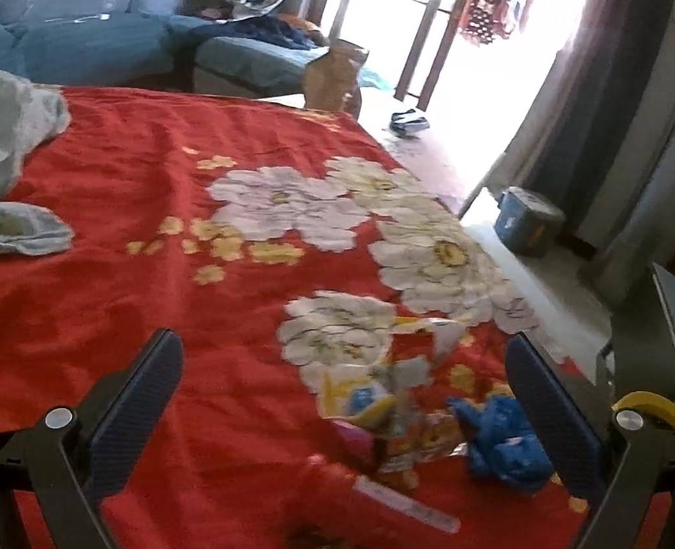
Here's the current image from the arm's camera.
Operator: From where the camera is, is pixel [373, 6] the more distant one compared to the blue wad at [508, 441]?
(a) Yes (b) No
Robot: a
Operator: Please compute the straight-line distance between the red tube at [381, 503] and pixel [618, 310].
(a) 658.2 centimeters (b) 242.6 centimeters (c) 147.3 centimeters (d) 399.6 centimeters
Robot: c
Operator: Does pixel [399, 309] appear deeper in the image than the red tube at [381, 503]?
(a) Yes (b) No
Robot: a
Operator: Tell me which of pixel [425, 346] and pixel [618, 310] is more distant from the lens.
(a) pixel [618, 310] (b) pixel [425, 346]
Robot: a
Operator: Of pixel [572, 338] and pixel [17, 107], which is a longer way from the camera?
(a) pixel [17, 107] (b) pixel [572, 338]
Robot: b
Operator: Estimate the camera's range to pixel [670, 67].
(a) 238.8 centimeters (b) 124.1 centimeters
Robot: b
